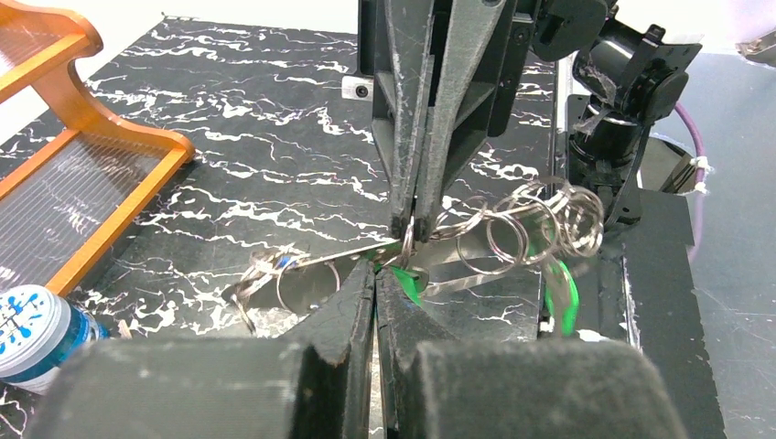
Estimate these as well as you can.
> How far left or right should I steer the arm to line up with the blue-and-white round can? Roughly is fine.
0.24 m left
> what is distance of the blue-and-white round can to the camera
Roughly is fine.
0.28 m
